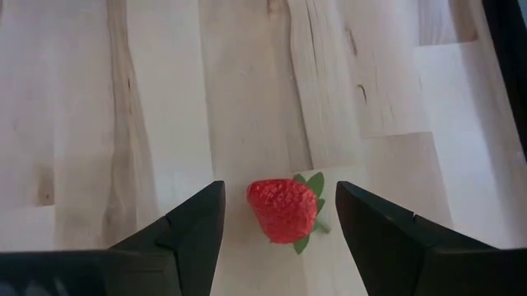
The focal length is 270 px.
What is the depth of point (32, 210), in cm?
14.6
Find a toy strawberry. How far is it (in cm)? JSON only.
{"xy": [283, 210], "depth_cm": 12.3}
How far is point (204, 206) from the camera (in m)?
0.08
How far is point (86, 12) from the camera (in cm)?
16.5
